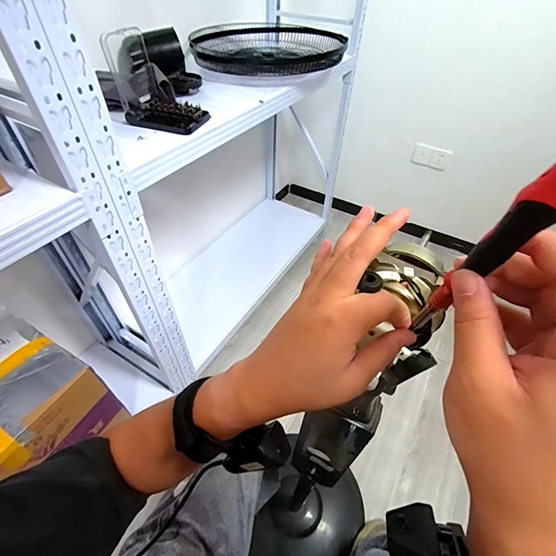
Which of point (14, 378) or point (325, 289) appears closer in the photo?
point (325, 289)

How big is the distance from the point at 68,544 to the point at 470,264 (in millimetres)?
338

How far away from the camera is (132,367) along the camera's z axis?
1.331m

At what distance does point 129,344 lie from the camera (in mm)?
1333

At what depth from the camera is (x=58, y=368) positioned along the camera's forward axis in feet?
2.571

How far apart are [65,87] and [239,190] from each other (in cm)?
122.7

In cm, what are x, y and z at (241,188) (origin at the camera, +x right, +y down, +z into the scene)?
(-19.4, -47.0, 168.2)

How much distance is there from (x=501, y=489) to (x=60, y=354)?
36.97 inches

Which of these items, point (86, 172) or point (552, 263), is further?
point (86, 172)

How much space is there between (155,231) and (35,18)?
2.767ft

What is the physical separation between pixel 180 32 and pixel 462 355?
1.326m

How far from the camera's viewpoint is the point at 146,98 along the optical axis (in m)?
0.758

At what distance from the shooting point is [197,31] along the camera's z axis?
3.648 ft

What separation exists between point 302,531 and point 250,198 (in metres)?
1.468

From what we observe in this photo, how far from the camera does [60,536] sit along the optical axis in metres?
0.236

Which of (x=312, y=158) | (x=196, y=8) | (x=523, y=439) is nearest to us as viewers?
(x=523, y=439)

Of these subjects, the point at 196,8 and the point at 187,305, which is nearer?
the point at 196,8

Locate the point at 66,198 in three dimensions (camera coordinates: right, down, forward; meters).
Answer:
(-0.347, -0.130, 0.523)

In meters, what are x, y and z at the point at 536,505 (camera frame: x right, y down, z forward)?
(0.108, 0.095, 0.133)

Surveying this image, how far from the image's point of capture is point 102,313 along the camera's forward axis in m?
1.174

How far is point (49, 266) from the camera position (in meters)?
0.910

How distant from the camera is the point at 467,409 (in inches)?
5.83

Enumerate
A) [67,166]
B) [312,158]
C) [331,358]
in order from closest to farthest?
[331,358] → [67,166] → [312,158]
